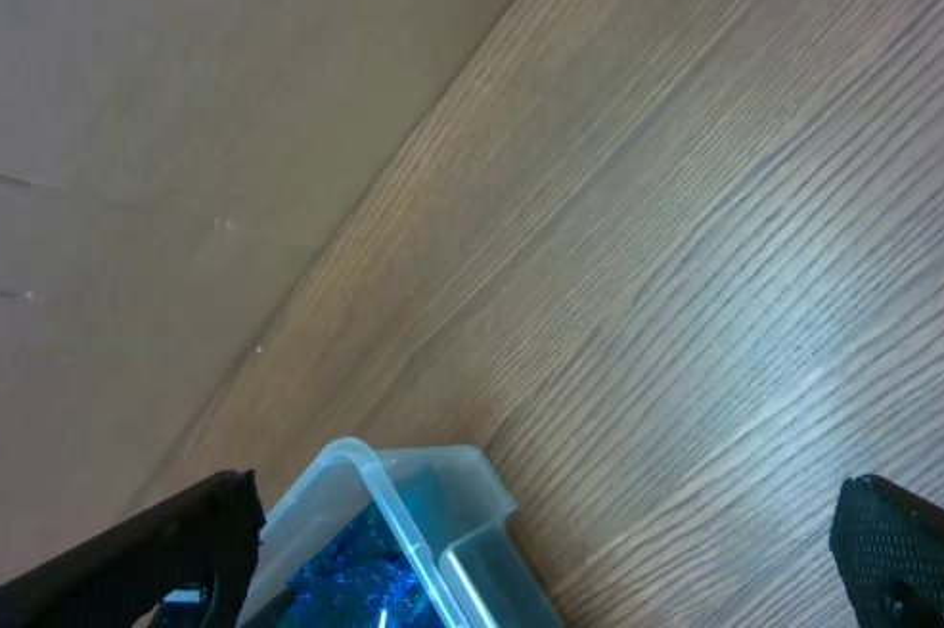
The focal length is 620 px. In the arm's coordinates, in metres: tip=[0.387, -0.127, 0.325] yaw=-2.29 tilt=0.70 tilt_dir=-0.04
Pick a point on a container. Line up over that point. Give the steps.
Container: pixel (477, 579)
Where the gripper would land: (798, 383)
Error right in the picture ≈ -0.185 m
Error up in the picture ≈ -0.125 m
Picture right, in the arm's axes = (cos(yaw), sin(yaw)) = (cos(-2.29), sin(-2.29)) = (-0.659, -0.752)
Picture up, in the arm's axes = (-sin(yaw), cos(yaw)) = (0.752, -0.659)
Move = error right × picture right + error up × picture up = -0.185 × (-0.659, -0.752) + (-0.125) × (0.752, -0.659) = (0.028, 0.221) m
Goal = tip + move = (0.387, -0.127) + (0.028, 0.221) = (0.415, 0.094) m
Distance to move = √(0.028² + 0.221²) = 0.223 m
Already lined up (within 0.02 m)? 0.223 ≥ 0.02, so no
